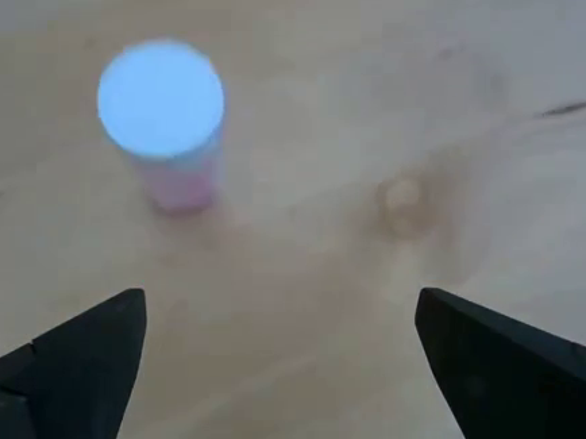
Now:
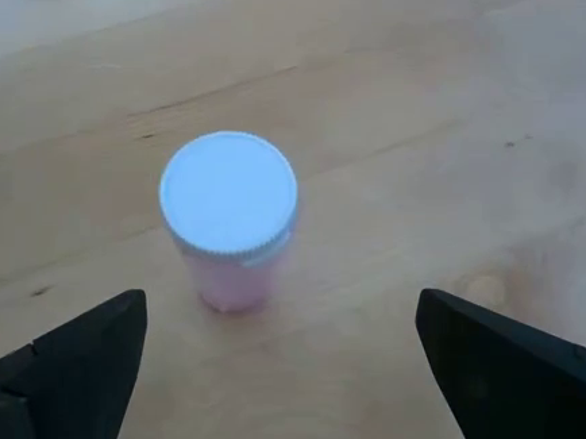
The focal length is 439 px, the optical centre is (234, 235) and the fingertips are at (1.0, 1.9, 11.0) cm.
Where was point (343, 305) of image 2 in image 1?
[279, 207]
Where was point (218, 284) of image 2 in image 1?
[157, 187]
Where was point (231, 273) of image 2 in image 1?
[168, 176]
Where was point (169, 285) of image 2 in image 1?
[118, 186]
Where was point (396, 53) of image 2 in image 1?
out of view
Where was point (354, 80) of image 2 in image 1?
out of view
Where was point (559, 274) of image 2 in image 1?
[473, 177]
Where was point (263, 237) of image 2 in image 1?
[192, 143]
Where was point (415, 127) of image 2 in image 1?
[353, 34]
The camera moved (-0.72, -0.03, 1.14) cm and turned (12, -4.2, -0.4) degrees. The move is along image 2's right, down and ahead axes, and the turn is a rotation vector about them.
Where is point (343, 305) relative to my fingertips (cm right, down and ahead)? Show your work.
Match in image 1: (279, 207)
Lens distortion: small
Without the rotation = (279, 207) rotated by (-12, 4.2, 0.4) degrees = (312, 300)
Shift in x = 312 - 343 = -31 px
Pixels from centre = 312 - 234 = 78 px
Depth = (focal length · move right - pixels from centre · move ahead) / shift = (439 · (-0.72) - 78 · 1.14) / (-31) = (-316.08 - 88.92) / (-31) = -405 / (-31) = 13.1 cm
Right of the camera = (x - centre x) · depth / focal length = (343 - 234) · 13.1 / 439 = 3.3 cm
Down from the camera = (y - centre y) · depth / focal length = (305 - 235) · 13.1 / 439 = 2.1 cm
From the fingertips = (right, down, depth) - fingertips = (3.3, 2.1, 13.1) - (1.0, 1.9, 11.0) = (2.3, 0.2, 2.1) cm
Would the fingertips close on that exact spot? no
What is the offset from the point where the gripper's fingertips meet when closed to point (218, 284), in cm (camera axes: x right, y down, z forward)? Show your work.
Match in image 1: (157, 187)
Lens distortion: small
Without the rotation = (157, 187) rotated by (-12, 4.2, 0.4) degrees = (190, 279)
Shift in x = 190 - 218 = -28 px
Pixels from centre = 190 - 234 = -44 px
Depth = (focal length · move right - pixels from centre · move ahead) / shift = (439 · (-0.72) - (-44) · 1.14) / (-28) = (-316.08 - (-50.16)) / (-28) = -265.92 / (-28) = 9.5 cm
Right of the camera = (x - centre x) · depth / focal length = (218 - 234) · 9.5 / 439 = -0.3 cm
Down from the camera = (y - centre y) · depth / focal length = (284 - 235) · 9.5 / 439 = 1.1 cm
From the fingertips = (right, down, depth) - fingertips = (-0.3, 1.1, 9.5) - (1.0, 1.9, 11.0) = (-1.3, -0.8, -1.5) cm
Would the fingertips close on that exact spot? maybe
